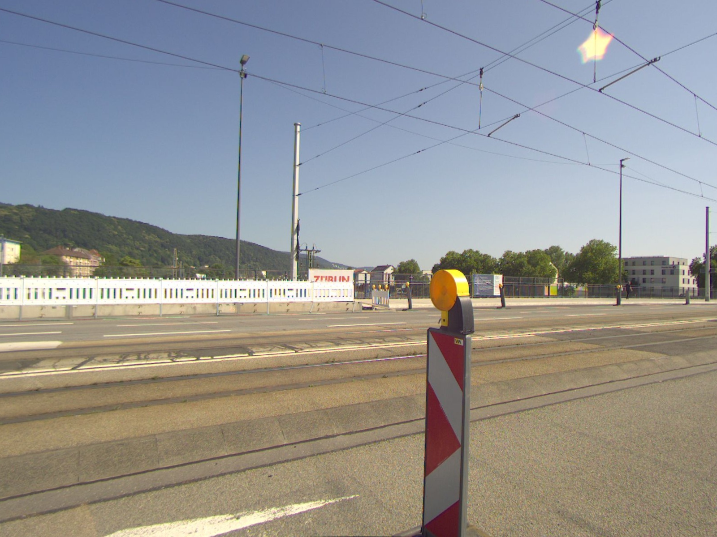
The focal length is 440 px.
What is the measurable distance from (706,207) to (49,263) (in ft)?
192

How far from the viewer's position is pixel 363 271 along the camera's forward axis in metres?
31.7

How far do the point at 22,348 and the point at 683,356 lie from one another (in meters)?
11.2

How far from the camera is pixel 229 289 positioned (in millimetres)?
18917

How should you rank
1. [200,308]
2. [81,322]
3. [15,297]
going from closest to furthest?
[81,322] → [15,297] → [200,308]

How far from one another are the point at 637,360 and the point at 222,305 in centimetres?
1539

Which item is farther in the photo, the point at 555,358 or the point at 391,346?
the point at 391,346

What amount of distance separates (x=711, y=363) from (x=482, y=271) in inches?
1177

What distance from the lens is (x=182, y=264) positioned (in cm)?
2573

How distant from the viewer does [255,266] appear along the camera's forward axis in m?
27.7

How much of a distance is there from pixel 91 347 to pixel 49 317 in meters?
9.59

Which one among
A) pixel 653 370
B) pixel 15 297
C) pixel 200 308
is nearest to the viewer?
pixel 653 370

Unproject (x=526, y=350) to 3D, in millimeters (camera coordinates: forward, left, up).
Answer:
(7700, -2945, -1388)

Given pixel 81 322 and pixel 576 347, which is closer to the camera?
pixel 576 347

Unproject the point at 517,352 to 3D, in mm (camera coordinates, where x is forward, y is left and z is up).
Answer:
(7460, -2698, -1370)

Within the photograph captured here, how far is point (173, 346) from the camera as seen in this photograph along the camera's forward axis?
7.67 m

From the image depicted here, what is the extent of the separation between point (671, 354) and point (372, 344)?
5240mm

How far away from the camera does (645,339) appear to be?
942cm

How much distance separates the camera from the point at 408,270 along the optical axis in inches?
1326

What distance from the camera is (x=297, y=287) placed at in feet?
66.9

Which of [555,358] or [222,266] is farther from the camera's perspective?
[222,266]

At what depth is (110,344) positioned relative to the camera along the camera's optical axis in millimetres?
7722

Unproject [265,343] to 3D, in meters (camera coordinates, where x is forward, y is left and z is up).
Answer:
(8.05, 1.70, -1.32)
